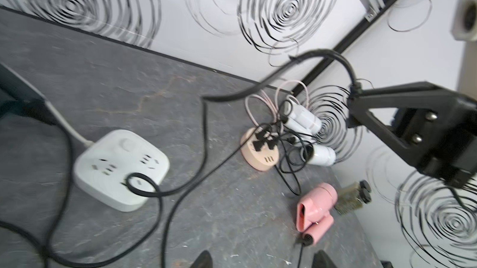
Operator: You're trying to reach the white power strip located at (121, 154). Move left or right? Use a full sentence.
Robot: Compared with the jaws, the white power strip located at (121, 154) is off to the left.
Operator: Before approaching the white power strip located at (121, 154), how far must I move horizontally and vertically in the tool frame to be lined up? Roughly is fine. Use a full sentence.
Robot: It's 21 cm left and 6 cm down in the gripper's frame.
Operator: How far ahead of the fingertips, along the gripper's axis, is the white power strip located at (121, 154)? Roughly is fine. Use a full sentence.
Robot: Along the tool axis, the white power strip located at (121, 154) sits beyond the tool tip by 19 cm.
